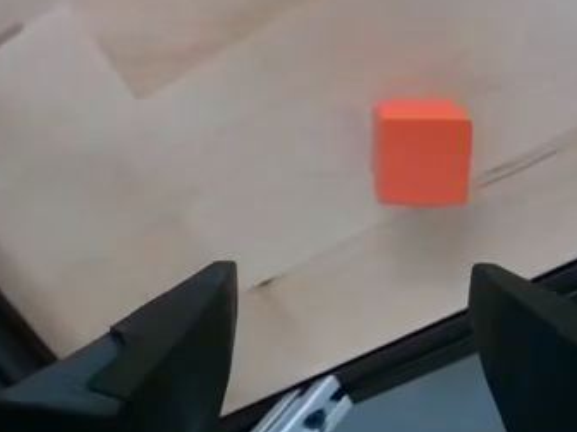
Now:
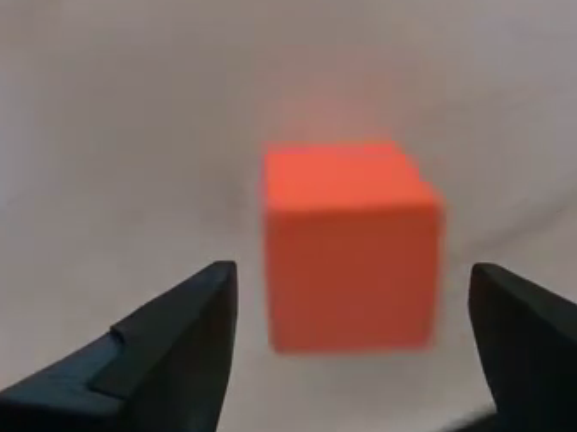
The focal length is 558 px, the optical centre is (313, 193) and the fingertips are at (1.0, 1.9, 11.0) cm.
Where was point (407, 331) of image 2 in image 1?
[454, 194]
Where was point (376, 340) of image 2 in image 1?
[441, 200]
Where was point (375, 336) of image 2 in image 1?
[440, 198]
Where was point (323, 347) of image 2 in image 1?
[411, 202]
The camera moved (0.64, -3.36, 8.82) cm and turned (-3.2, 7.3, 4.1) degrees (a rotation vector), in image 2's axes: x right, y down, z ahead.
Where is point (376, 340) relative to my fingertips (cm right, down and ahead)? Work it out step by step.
In image 1: (441, 200)
Lens distortion: small
With the camera's turn undone = (441, 200) rotated by (3.2, -7.3, -4.1) degrees = (367, 162)
Disparity in y = 162 − 340 = -178 px
Pixels from centre = 162 − 193 = -31 px
Depth = (focal length × move down − pixels from centre × move ahead) ÷ disparity = (558 × (-3.36) − (-31) × 8.82) ÷ (-178) = (-1874.88 − (-273.42)) ÷ (-178) = -1601.46 ÷ (-178) = 9.0 cm
Right of the camera = (x − centre x) × depth ÷ focal length = (376 − 313) × 9.0 ÷ 558 = 1.0 cm
Down from the camera = (y − centre y) × depth ÷ focal length = (340 − 193) × 9.0 ÷ 558 = 2.4 cm
Offset = (right, down, depth) − fingertips = (1.0, 2.4, 9.0) − (1.0, 1.9, 11.0) = (0.0, 0.5, -2.0) cm
Would the fingertips close on that exact spot? yes
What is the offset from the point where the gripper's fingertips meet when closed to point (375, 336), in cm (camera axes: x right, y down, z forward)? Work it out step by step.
In image 1: (440, 198)
Lens distortion: small
With the camera's turn undone = (440, 198) rotated by (3.2, -7.3, -4.1) degrees = (366, 161)
Disparity in y = 161 − 336 = -175 px
Pixels from centre = 161 − 193 = -32 px
Depth = (focal length × move down − pixels from centre × move ahead) ÷ disparity = (558 × (-3.36) − (-32) × 8.82) ÷ (-175) = (-1874.88 − (-282.24)) ÷ (-175) = -1592.64 ÷ (-175) = 9.1 cm
Right of the camera = (x − centre x) × depth ÷ focal length = (375 − 313) × 9.1 ÷ 558 = 1.0 cm
Down from the camera = (y − centre y) × depth ÷ focal length = (336 − 193) × 9.1 ÷ 558 = 2.3 cm
Offset = (right, down, depth) − fingertips = (1.0, 2.3, 9.1) − (1.0, 1.9, 11.0) = (0.0, 0.4, -1.9) cm
Would the fingertips close on that exact spot? yes
